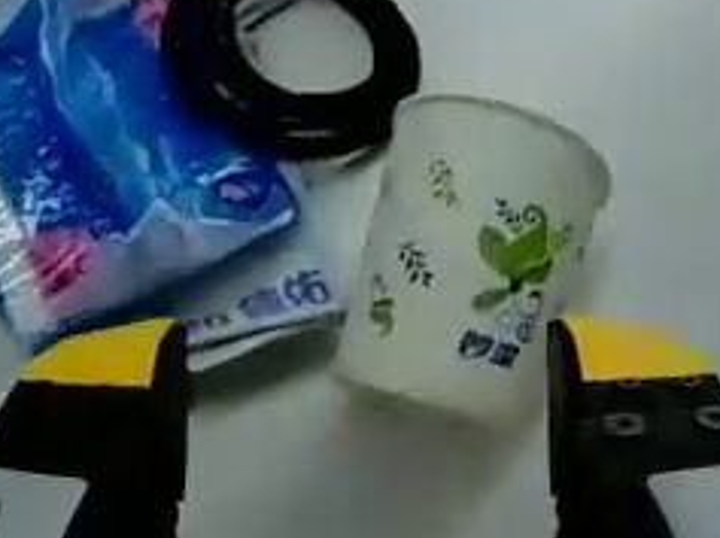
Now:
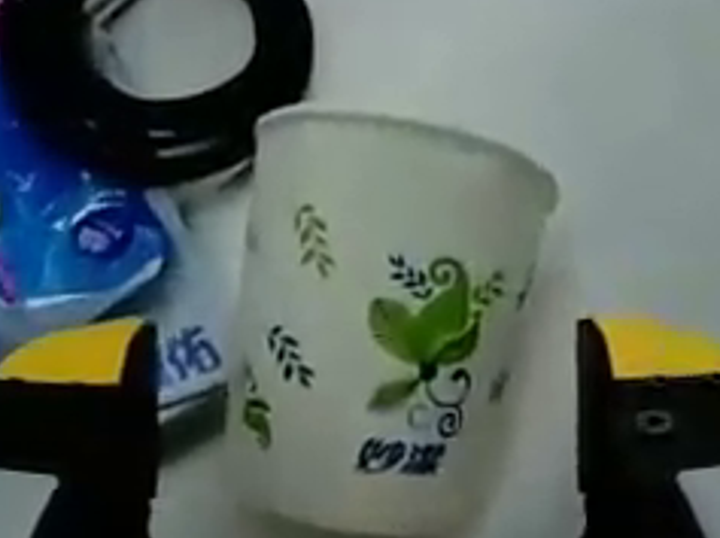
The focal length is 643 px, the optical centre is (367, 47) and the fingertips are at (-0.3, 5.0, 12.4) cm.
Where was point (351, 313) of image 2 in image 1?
[466, 234]
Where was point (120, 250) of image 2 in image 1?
[257, 202]
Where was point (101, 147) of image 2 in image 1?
[244, 123]
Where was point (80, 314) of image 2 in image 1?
[221, 246]
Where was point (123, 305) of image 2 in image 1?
[257, 243]
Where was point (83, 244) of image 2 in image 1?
[224, 195]
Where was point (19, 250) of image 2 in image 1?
[170, 193]
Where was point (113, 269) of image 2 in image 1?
[252, 215]
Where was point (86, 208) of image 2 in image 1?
[227, 169]
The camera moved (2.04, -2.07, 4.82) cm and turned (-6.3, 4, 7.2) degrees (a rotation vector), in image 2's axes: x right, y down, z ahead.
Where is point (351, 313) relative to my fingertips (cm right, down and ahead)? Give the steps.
Match in image 1: (466, 234)
Lens distortion: noticeable, but triangulation still works here
Corrected for the turn = (466, 234) rotated by (6.3, -4, -7.2) degrees = (436, 148)
Parallax in y = 148 − 313 = -165 px
Pixels from centre = 148 − 47 = 101 px
Depth = (focal length × move down − pixels from centre × move ahead) / parallax = (643 × (-2.07) − 101 × 4.82) / (-165) = (-1331.01 − 486.82) / (-165) = -1817.83 / (-165) = 11.0 cm
Right of the camera ≈ -0.3 cm
Down from the camera ≈ 4.8 cm
From the fingertips = (right, down, depth) − fingertips = (-0.3, 4.8, 11.0) − (-0.3, 5.0, 12.4) = (0.0, -0.2, -1.4) cm
Between the fingers? yes
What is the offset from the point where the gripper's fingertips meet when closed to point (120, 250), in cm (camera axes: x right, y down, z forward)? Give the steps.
Match in image 1: (257, 202)
Lens distortion: too large to triangulate
Depth by eye ≈ 15.5 cm
Right of the camera ≈ -6.5 cm
Down from the camera ≈ 5.4 cm
From the fingertips = (right, down, depth) − fingertips = (-6.5, 5.4, 15.5) − (-0.3, 5.0, 12.4) = (-6.2, 0.4, 3.1) cm
Between the fingers? no
